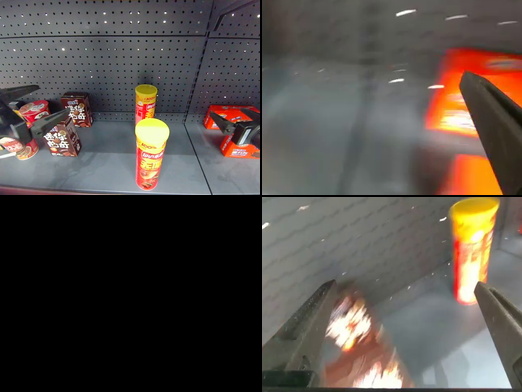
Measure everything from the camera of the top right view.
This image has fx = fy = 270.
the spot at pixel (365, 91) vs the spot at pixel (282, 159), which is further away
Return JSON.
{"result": "spot at pixel (365, 91)"}
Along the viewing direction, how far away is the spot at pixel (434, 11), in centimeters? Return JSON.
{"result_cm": 27.9}
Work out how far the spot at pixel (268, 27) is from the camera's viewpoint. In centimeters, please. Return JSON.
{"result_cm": 30.8}
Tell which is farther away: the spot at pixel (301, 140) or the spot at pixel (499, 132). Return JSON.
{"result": "spot at pixel (301, 140)"}
